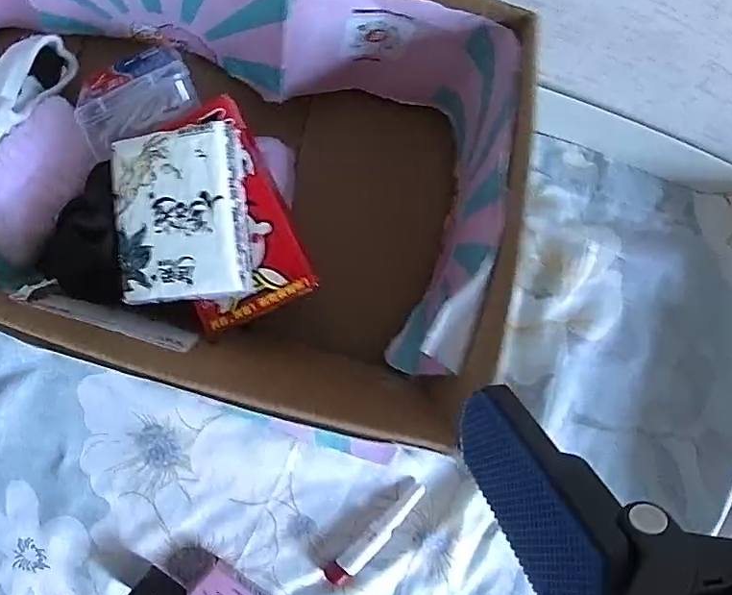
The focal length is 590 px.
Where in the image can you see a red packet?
[270, 265]

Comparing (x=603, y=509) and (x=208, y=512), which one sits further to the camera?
(x=208, y=512)

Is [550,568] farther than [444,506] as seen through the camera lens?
No

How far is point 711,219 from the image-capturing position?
0.314m

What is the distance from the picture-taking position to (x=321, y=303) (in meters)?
0.283

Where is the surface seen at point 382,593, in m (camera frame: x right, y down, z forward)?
(0.017, 0.149, 0.275)

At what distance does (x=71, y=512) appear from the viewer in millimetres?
264

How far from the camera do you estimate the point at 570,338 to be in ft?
1.000

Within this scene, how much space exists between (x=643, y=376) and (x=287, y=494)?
0.659ft

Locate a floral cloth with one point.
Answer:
(135, 482)

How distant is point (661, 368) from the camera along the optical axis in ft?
1.012

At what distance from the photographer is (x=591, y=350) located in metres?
0.305

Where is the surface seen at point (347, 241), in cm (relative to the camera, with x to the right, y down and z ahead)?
(-0.9, -2.7, 28.9)

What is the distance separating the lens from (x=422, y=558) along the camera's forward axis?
27.8cm

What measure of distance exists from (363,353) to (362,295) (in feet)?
0.091

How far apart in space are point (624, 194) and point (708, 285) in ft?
0.252

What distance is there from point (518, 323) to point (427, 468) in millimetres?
86

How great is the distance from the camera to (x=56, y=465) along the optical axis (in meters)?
0.265

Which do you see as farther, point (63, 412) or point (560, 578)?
point (63, 412)
